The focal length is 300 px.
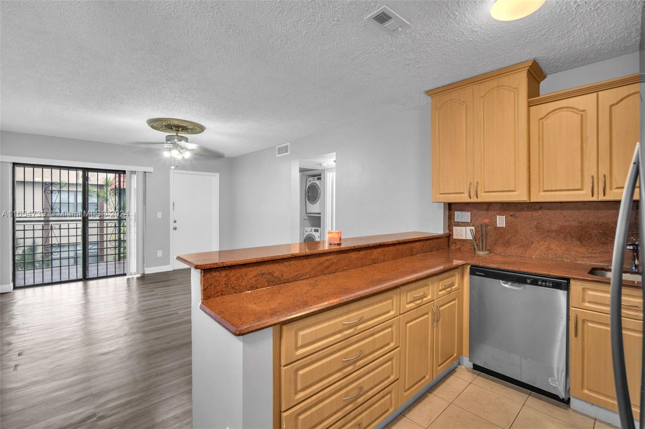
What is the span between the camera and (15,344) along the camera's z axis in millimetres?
2744

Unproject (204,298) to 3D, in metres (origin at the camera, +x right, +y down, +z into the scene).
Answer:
(-0.58, 0.41, 1.48)

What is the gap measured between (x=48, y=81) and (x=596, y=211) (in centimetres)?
462

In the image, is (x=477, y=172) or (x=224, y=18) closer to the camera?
(x=224, y=18)

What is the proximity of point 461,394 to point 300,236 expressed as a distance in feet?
13.0

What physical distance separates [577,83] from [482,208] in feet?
3.95

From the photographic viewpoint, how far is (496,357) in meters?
2.22

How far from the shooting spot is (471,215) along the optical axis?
295cm

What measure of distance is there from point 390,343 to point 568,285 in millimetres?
1248

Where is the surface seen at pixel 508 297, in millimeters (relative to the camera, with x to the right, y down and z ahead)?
(1331, 596, 2139)

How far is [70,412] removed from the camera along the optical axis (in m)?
1.87

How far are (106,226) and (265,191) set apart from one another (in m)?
2.81

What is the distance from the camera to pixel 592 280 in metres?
1.82

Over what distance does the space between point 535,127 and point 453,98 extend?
705 mm

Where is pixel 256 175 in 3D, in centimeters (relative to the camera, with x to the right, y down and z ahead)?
(-129, -77, 583)

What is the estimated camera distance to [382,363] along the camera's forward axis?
1671 millimetres

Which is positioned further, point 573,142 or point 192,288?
point 573,142

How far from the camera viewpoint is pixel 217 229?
645cm

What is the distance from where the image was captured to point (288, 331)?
125cm

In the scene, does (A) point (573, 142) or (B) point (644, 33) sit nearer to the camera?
(B) point (644, 33)

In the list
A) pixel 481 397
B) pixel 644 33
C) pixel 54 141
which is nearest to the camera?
pixel 644 33

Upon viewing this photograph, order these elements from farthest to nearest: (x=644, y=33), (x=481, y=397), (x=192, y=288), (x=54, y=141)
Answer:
(x=54, y=141) > (x=481, y=397) > (x=192, y=288) > (x=644, y=33)

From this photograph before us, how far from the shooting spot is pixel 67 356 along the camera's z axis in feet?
8.33
